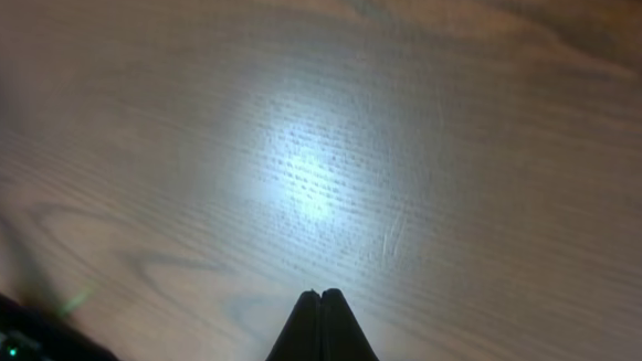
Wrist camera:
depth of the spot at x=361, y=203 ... 8 inches
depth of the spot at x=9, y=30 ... 9 inches
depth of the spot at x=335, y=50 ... 7 inches
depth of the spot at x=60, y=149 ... 11 inches
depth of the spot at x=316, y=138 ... 8 inches
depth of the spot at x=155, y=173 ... 10 inches
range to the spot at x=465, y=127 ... 7 inches
